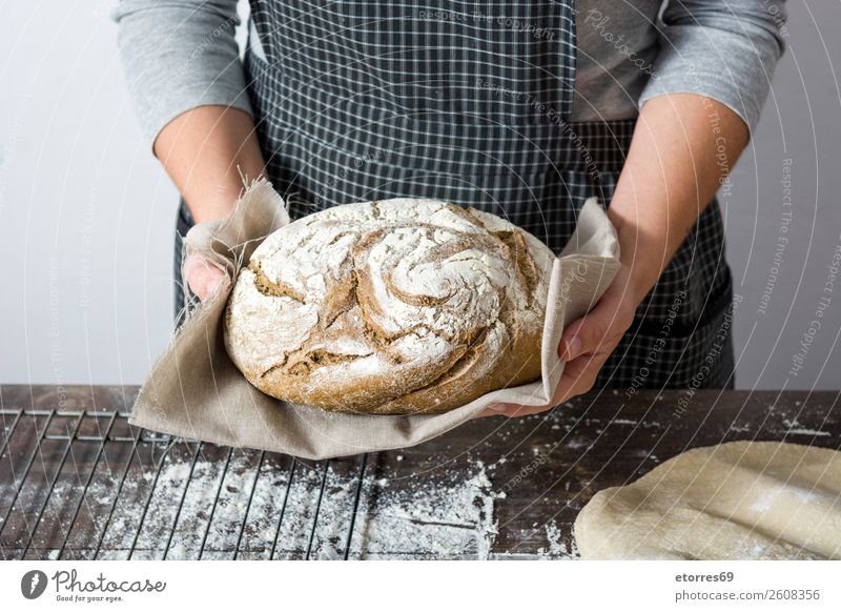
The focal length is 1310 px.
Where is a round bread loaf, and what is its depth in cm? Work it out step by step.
Location: (391, 308)
Edges: (224, 324), (546, 296)
Size in pixels = √((546 - 224)² + (324 - 296)²) = 323 px
Physical size ≈ 25.9 cm
Distance = focal length × physical size / size in pixels = 1310 × 25.9 / 323 = 105.0 cm
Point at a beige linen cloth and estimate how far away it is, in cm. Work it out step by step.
Location: (314, 432)
Edges: (138, 394), (604, 289)
Size in pixels = √((604 - 138)² + (394 - 289)²) = 478 px
Physical size ≈ 39.5 cm
Distance = focal length × physical size / size in pixels = 1310 × 39.5 / 478 = 108.3 cm
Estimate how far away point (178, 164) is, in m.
1.246
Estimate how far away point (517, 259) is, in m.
1.087
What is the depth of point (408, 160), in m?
1.280
